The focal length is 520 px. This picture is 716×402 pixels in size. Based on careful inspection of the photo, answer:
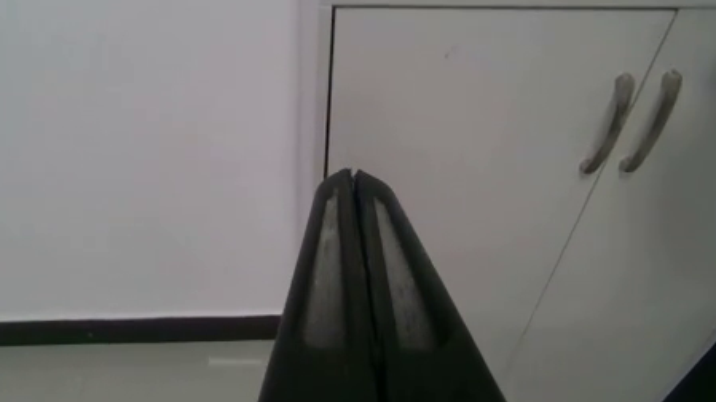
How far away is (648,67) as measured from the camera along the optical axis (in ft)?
1.34

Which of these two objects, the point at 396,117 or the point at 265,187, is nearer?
the point at 396,117

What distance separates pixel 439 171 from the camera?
436mm

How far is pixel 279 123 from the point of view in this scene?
662mm

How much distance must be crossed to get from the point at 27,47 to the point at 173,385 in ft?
1.83

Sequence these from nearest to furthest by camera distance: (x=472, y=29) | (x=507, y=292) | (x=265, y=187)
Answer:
(x=472, y=29), (x=507, y=292), (x=265, y=187)

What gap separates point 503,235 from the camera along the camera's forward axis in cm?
49.7

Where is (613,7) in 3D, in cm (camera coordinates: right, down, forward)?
(17.6, -13.5, 37.8)

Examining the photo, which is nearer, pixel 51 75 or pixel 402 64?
pixel 402 64

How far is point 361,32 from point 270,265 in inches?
21.00

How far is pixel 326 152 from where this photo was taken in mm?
405

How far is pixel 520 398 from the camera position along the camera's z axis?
0.68 m

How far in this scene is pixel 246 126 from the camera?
2.163 ft

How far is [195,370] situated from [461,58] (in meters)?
0.71

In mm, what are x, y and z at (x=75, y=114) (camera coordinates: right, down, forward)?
(-351, -108, 615)

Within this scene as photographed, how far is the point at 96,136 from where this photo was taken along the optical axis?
636 millimetres

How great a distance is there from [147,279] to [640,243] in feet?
2.20

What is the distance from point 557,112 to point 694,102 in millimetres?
111

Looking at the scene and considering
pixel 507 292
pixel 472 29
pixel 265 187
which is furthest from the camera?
pixel 265 187

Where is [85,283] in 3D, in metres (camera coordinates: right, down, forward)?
(-0.432, 0.130, 0.780)

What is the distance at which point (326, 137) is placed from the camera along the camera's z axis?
0.40 meters

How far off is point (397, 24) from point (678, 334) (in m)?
0.52
